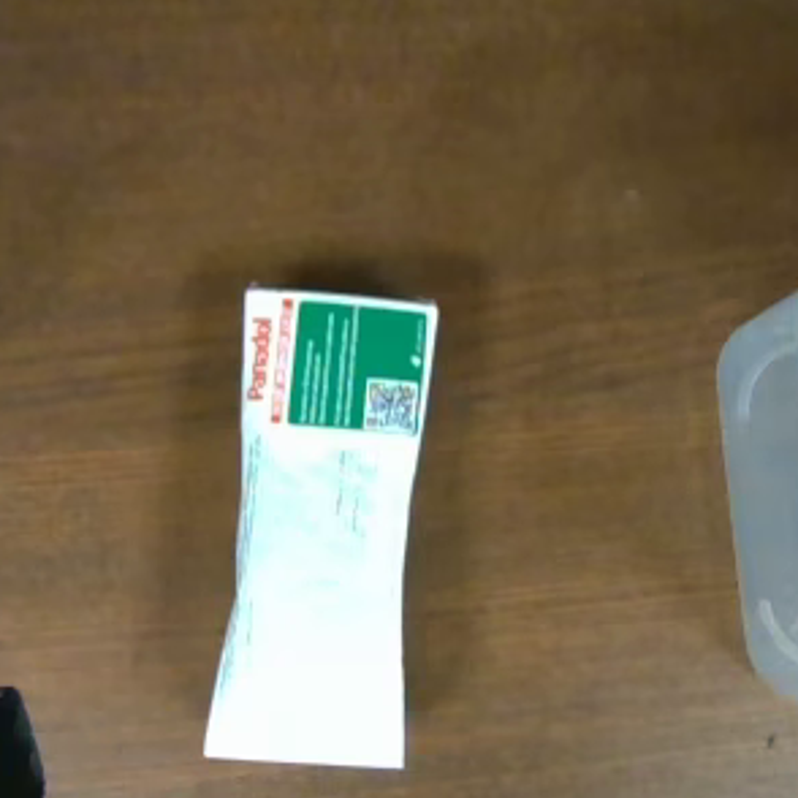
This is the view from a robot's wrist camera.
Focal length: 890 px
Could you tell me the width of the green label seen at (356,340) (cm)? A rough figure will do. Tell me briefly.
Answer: Close to 3 cm.
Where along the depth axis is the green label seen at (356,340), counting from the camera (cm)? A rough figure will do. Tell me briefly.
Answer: 23 cm from the camera.
